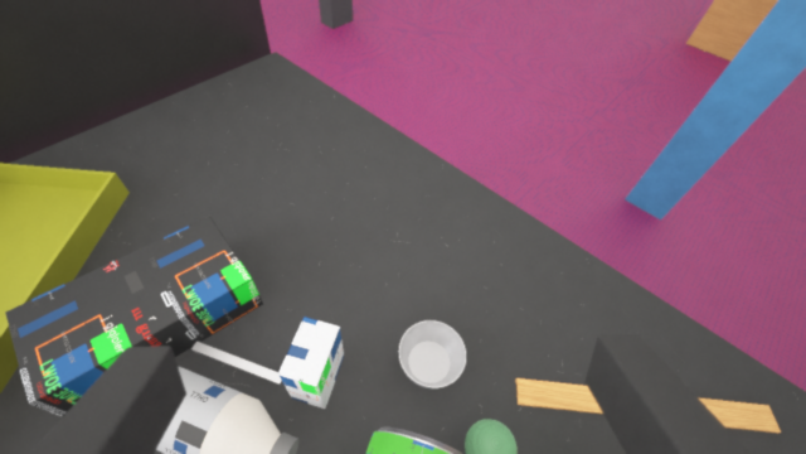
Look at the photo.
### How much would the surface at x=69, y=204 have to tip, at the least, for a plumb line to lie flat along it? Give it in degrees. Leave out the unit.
90

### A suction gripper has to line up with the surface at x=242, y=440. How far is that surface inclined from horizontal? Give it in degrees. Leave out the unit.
30

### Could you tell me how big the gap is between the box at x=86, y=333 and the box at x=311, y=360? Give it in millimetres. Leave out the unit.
75

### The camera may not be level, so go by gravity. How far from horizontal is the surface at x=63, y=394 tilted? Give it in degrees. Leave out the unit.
90

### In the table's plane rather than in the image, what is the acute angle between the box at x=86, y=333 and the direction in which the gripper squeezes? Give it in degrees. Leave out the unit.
37

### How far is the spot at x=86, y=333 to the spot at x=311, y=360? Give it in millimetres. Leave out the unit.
197

